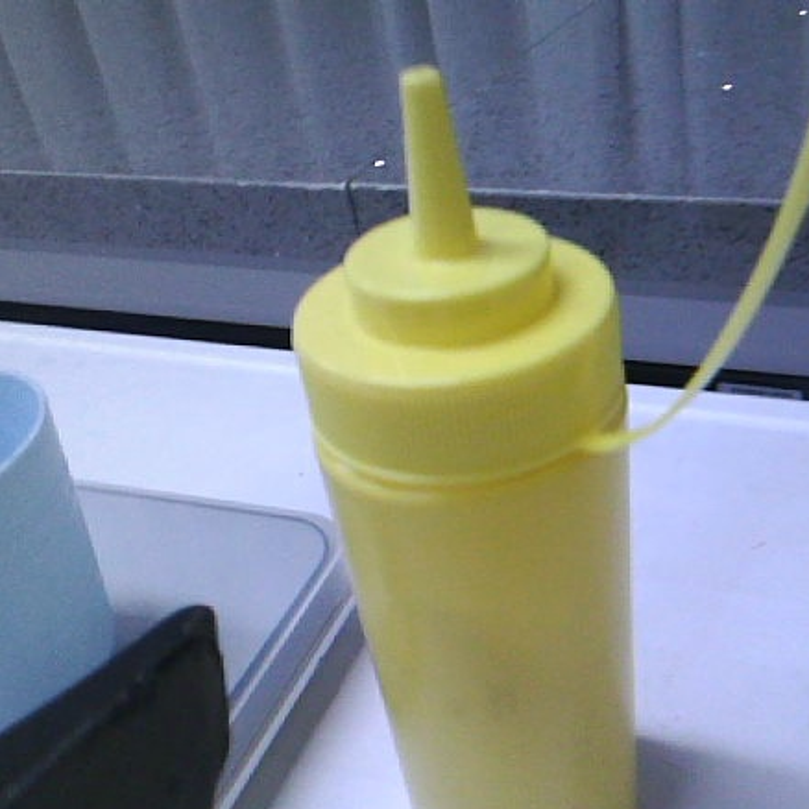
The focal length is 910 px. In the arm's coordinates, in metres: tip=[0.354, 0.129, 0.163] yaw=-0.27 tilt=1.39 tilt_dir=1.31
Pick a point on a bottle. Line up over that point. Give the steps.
Bottle: at (458, 346)
Spot straight below the gripper: below the picture
Gap right in the picture: about -0.012 m
Gap up in the picture: about 0.053 m
Picture right, in the arm's axes = (cos(yaw), sin(yaw)) = (cos(-0.27), sin(-0.27)) = (0.964, -0.267)
Picture up, in the arm's axes = (-sin(yaw), cos(yaw)) = (0.267, 0.964)
Move = gap right * picture right + gap up * picture up = -0.012 * (0.964, -0.267) + 0.053 * (0.267, 0.964) = (0.003, 0.054) m
Goal = tip + move = (0.354, 0.129) + (0.003, 0.054) = (0.357, 0.183) m
Distance to move = sqrt(0.003^2 + 0.054^2) = 0.054 m
Lined up before moving (within 0.02 m)? 0.054 >= 0.02, so no
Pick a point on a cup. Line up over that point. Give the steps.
Cup: at (26, 623)
Spot straight below the gripper: below the picture
Gap right in the picture: about -0.139 m
Gap up in the picture: about 0.093 m
Picture right, in the arm's axes = (cos(yaw), sin(yaw)) = (cos(-0.27), sin(-0.27)) = (0.964, -0.267)
Picture up, in the arm's axes = (-sin(yaw), cos(yaw)) = (0.267, 0.964)
Move = gap right * picture right + gap up * picture up = -0.139 * (0.964, -0.267) + 0.093 * (0.267, 0.964) = (-0.109, 0.127) m
Goal = tip + move = (0.354, 0.129) + (-0.109, 0.127) = (0.245, 0.256) m
Distance to move = sqrt((-0.109)^2 + 0.127^2) = 0.167 m
Lined up before moving (within 0.02 m)? 0.167 >= 0.02, so no
